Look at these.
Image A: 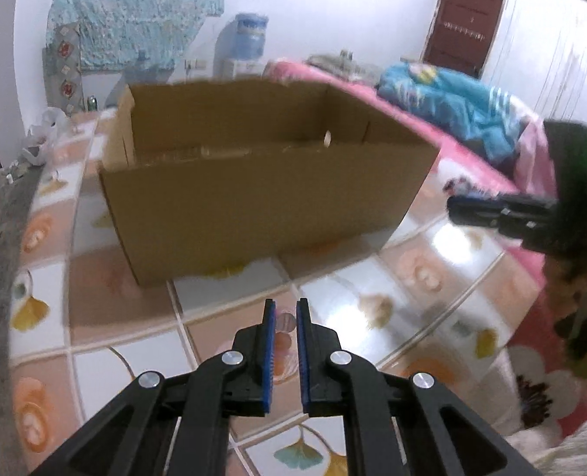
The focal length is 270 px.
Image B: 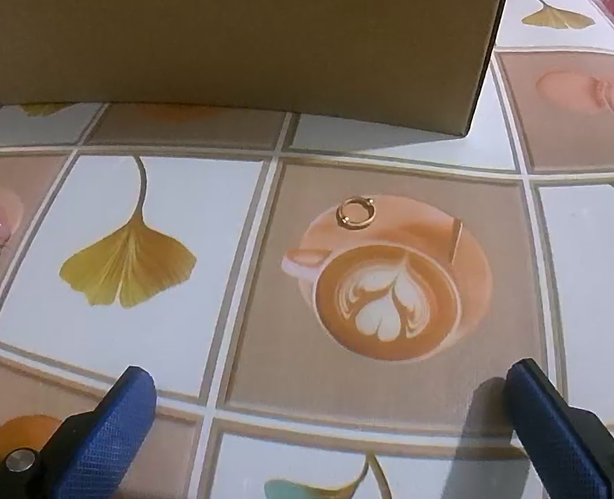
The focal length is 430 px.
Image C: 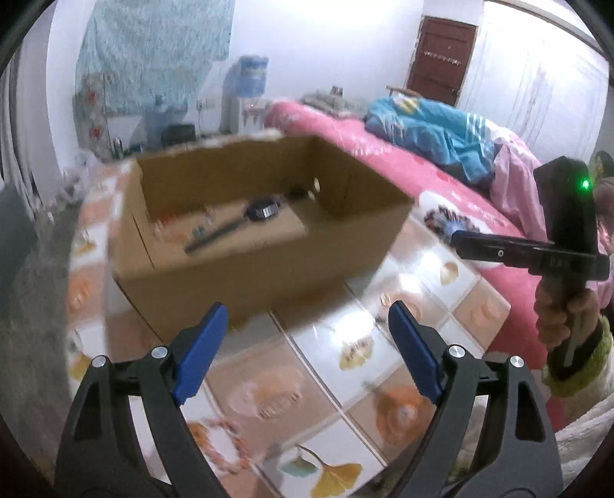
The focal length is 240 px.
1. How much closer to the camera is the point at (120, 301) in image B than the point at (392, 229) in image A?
17.4 cm.
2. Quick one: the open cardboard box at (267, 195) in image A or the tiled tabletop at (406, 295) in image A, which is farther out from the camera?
The tiled tabletop.
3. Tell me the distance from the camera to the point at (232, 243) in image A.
20.5 cm.
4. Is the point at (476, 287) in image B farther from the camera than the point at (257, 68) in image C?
Nope.
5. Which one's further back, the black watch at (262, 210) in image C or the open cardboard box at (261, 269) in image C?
The black watch.
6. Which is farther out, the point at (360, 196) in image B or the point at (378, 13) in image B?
The point at (360, 196) in image B.
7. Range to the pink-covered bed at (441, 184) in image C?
54.5 cm.
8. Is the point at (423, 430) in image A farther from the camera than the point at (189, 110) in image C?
Nope.
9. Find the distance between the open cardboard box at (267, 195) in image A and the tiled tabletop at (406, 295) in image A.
16.6 cm.
